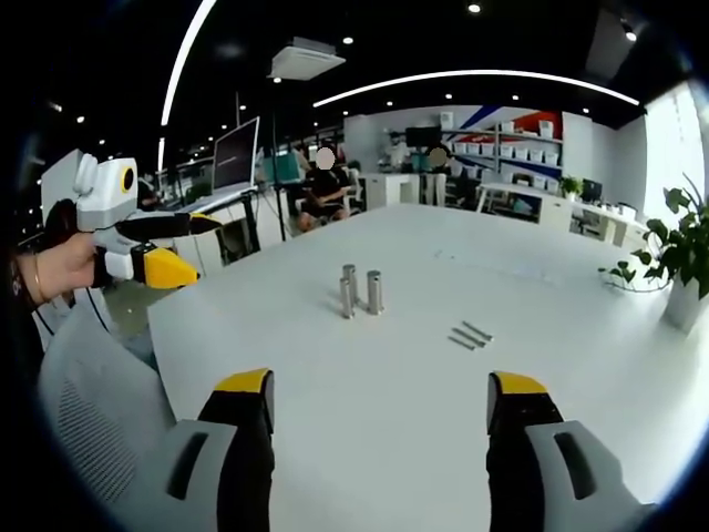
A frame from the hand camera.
the surface at <433, 222> distance to camera (cm) = 83.0
the surface at <535, 183> distance to camera (cm) = 366.3
the surface at <337, 288> distance to camera (cm) = 42.2
the surface at <521, 156> distance to camera (cm) = 368.2
the surface at <350, 252> distance to camera (cm) = 58.4
the surface at <562, 200> distance to camera (cm) = 190.7
measured depth of the surface at <259, 287> (cm) = 43.5
